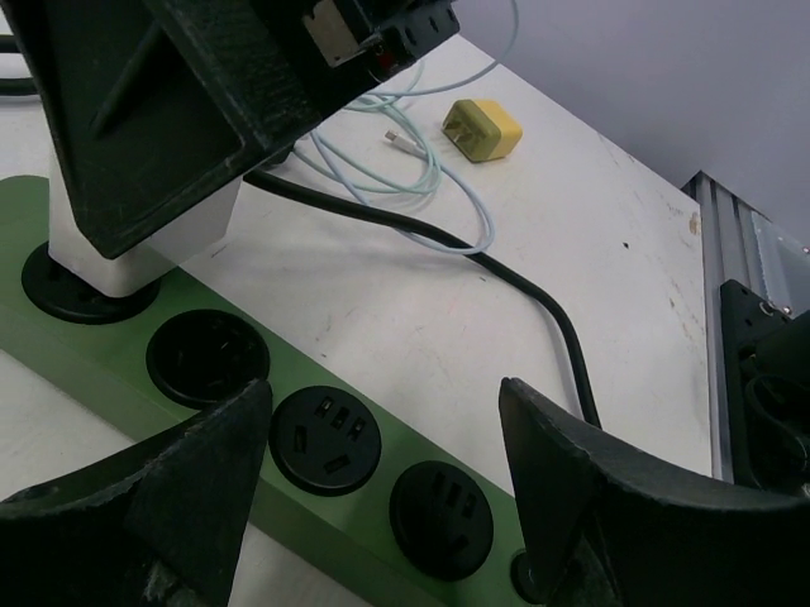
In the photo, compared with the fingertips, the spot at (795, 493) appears lower.
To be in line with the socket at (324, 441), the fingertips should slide 2 centimeters left.
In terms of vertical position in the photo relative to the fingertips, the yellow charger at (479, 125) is further up.
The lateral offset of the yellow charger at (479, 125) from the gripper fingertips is 6 centimeters right.
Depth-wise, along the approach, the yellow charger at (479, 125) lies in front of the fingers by 24 centimeters.
